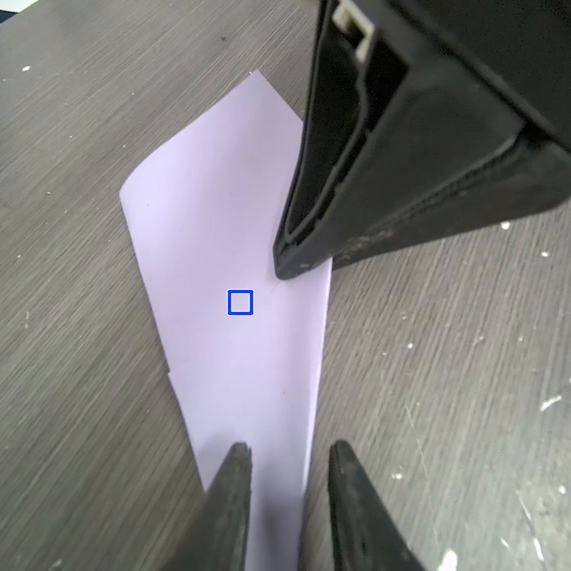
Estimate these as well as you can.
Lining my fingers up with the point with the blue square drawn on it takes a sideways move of 0.8 inches to the left.
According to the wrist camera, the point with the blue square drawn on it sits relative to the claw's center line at 0.4 inches up.
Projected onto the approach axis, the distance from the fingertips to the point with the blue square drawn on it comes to 2.7 inches.
